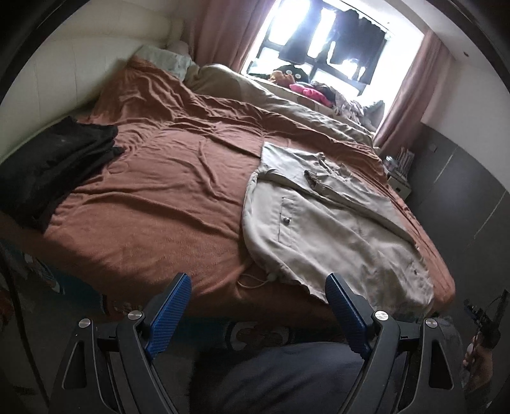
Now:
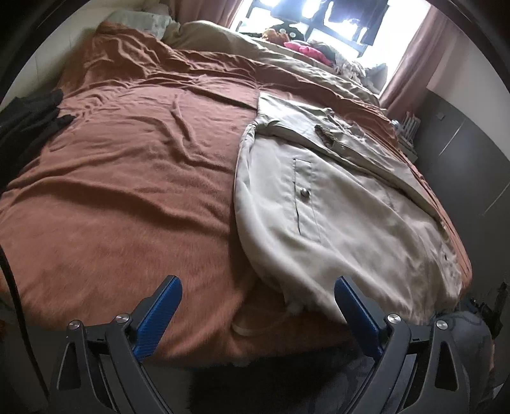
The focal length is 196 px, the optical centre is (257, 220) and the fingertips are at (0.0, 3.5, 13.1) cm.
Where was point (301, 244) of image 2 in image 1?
[278, 245]
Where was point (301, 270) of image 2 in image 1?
[277, 257]
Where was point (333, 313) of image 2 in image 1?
[293, 280]
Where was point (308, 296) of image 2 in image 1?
[280, 271]
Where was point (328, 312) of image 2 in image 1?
[291, 281]
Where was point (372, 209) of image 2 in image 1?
[337, 232]
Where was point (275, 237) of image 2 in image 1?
[264, 240]
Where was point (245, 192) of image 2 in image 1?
[248, 216]
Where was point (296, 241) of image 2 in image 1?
[275, 244]
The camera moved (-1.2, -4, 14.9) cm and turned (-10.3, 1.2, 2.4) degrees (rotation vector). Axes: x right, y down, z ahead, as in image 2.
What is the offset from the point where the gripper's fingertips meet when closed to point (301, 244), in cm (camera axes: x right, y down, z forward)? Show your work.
In image 1: (278, 245)
Lens distortion: small
Without the rotation = (278, 245) rotated by (10.3, -1.2, -2.4) degrees = (274, 209)
Parallax in y = 209 − 244 = -35 px
Pixels from centre = 209 − 220 = -11 px
Depth = (focal length × move down − pixels from centre × move ahead) ÷ parallax = (196 × (-4) − (-11) × 14.9) ÷ (-35) = (-784 − (-163.9)) ÷ (-35) = -620.1 ÷ (-35) = 17.7 cm
Right of the camera = (x − centre x) × depth ÷ focal length = (301 − 257) × 17.7 ÷ 196 = 4.0 cm
Down from the camera = (y − centre y) × depth ÷ focal length = (244 − 220) × 17.7 ÷ 196 = 2.2 cm
Offset = (right, down, depth) − fingertips = (4.0, 2.2, 17.7) − (0.0, 3.5, 13.1) = (4.0, -1.3, 4.6) cm
Would closing now pinch that exact spot? no
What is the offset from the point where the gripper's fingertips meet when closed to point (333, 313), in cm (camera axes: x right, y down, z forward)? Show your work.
In image 1: (293, 280)
Lens distortion: too large to triangulate
Depth ≈ 13.6 cm
Right of the camera ≈ 6.1 cm
Down from the camera ≈ 7.4 cm
Offset = (right, down, depth) − fingertips = (6.1, 7.4, 13.6) − (0.0, 3.5, 13.1) = (6.1, 3.9, 0.5) cm
Would closing now pinch that exact spot? no
